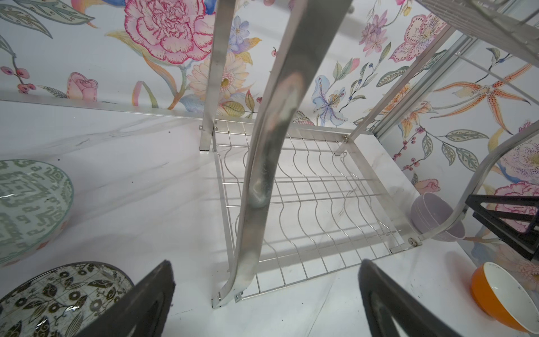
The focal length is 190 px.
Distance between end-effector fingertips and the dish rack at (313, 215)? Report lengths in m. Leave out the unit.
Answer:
0.323
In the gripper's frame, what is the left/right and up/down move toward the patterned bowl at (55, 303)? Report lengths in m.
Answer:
0.213 to the left, 0.117 down
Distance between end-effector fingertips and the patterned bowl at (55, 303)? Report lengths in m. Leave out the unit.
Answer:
0.249
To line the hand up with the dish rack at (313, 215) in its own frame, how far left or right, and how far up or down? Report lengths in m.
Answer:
0.101 to the right, 0.181 down
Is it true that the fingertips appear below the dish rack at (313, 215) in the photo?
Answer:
yes
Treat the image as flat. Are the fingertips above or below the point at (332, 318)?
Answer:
above
